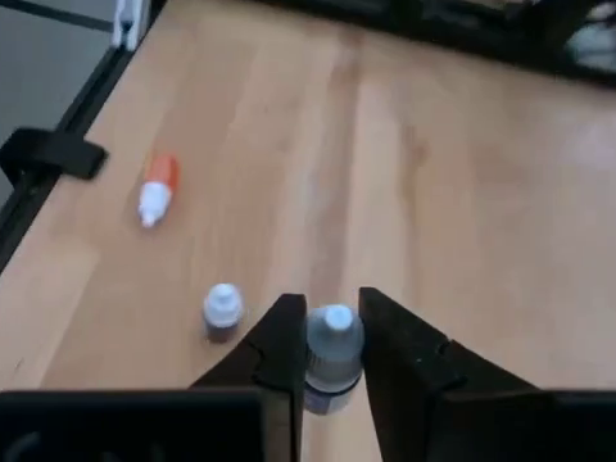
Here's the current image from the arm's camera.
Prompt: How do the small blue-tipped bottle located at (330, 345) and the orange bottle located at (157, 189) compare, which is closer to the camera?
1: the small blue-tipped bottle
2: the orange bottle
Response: 1

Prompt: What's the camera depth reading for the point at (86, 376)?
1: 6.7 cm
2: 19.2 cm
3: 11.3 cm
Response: 2

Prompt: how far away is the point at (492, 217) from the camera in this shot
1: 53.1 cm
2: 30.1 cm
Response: 2

